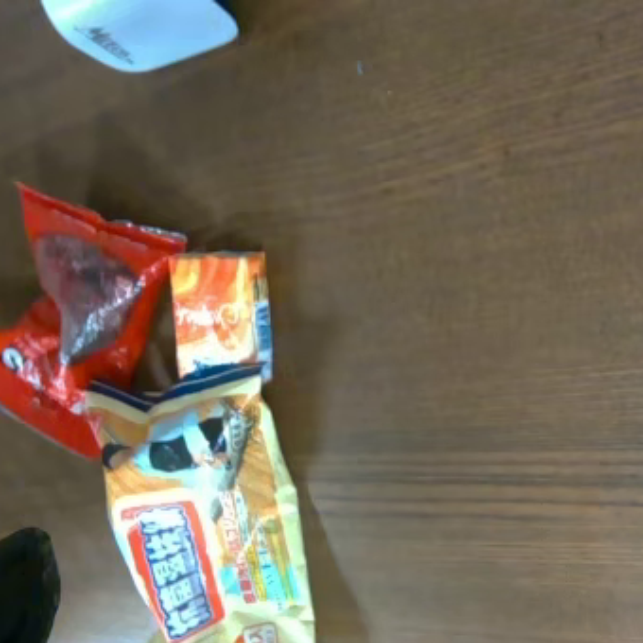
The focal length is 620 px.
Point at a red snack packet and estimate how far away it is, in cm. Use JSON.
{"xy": [74, 343], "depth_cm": 36.1}
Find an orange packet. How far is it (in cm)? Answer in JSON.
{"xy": [220, 286], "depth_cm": 33.4}
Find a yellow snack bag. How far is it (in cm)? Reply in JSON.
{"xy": [199, 488], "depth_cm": 33.8}
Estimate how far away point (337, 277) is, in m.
0.341
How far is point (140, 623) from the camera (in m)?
0.442
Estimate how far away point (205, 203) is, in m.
0.369
